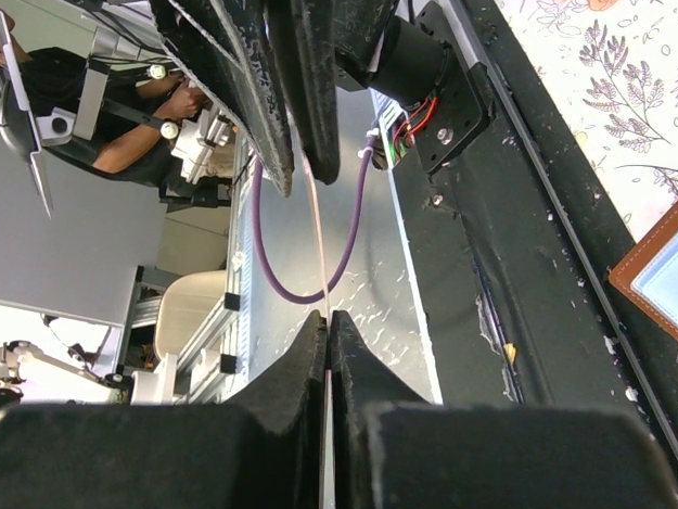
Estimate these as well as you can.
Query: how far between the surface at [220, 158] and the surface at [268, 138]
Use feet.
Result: The distance is about 4.4 feet.
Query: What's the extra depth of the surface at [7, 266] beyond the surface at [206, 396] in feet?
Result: Roughly 3.9 feet.
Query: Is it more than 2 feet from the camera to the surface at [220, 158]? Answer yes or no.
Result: Yes
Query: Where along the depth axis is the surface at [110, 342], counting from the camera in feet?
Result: Roughly 6.9 feet.
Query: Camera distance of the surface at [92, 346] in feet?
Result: Depth: 7.3 feet.
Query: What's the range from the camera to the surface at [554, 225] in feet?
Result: It's about 0.9 feet away.
